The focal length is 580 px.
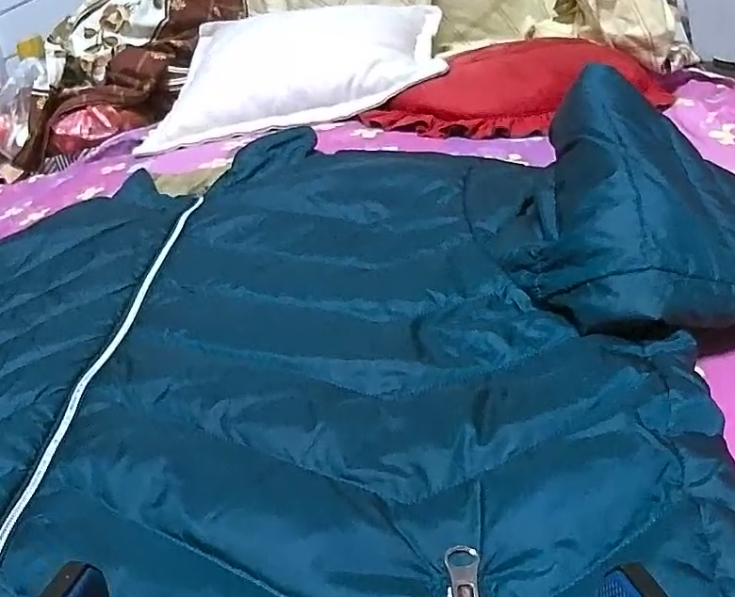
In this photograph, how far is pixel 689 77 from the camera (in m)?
0.80

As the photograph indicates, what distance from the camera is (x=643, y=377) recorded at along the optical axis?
0.711ft

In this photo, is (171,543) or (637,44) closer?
(171,543)

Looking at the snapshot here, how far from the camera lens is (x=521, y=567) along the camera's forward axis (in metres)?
0.16

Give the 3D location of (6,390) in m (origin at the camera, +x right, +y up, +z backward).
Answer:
(-0.204, -0.044, -0.280)

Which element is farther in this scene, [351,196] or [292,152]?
[292,152]

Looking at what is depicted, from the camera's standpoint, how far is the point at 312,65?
75.2 cm

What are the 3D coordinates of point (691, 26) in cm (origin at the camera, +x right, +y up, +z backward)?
(67.8, 60.8, -100.3)

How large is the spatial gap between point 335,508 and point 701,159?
31.3cm

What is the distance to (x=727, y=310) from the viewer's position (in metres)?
0.25

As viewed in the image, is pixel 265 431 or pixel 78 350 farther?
pixel 78 350

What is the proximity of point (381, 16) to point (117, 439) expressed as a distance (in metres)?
0.84

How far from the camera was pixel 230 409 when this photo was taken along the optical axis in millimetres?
238

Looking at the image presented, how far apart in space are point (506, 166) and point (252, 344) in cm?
25.8

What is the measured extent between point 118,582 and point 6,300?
30.3 cm

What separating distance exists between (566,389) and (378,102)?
0.56m

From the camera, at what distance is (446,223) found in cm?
37.1

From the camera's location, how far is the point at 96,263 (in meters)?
0.40

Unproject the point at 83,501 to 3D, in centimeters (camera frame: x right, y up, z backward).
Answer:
(-11.3, -7.7, -20.1)

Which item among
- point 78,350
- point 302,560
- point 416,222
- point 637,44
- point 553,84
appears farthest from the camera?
point 637,44

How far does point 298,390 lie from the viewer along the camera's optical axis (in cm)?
24.7

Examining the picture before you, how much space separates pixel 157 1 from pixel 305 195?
0.79 m

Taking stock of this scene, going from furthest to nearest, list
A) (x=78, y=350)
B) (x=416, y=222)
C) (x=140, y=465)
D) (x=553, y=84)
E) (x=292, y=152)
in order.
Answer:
1. (x=553, y=84)
2. (x=292, y=152)
3. (x=416, y=222)
4. (x=78, y=350)
5. (x=140, y=465)
